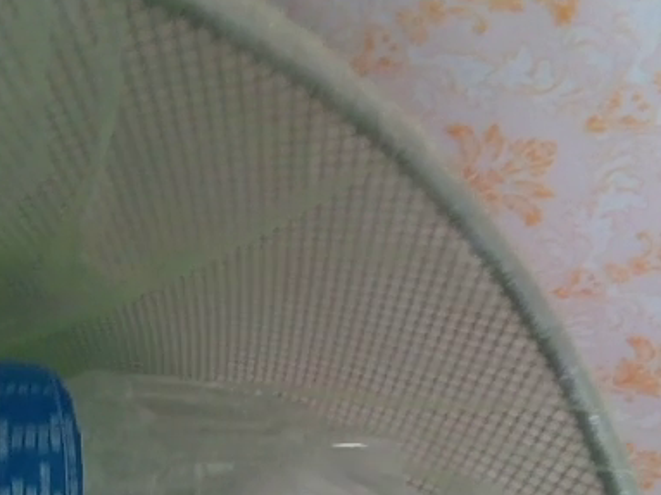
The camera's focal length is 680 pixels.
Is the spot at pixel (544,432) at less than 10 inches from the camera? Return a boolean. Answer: True
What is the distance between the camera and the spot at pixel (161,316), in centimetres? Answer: 19 centimetres.
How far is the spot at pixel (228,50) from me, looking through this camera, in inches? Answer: 5 inches.
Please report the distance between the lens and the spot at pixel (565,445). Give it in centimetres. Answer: 16 centimetres.
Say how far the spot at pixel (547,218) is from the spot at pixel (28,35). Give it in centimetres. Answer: 23 centimetres.
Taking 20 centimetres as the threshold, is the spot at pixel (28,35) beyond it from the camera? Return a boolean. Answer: False
